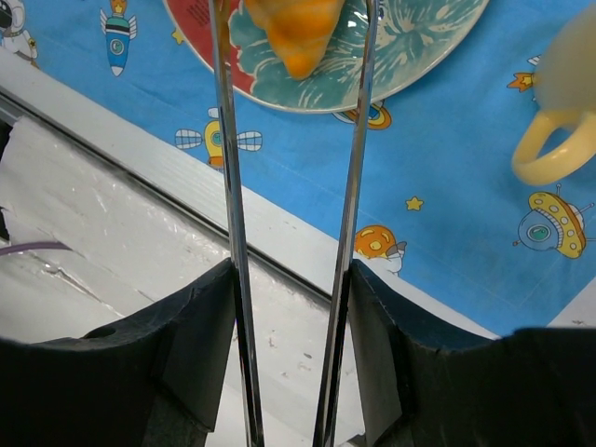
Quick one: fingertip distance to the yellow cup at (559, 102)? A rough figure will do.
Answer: around 17 cm
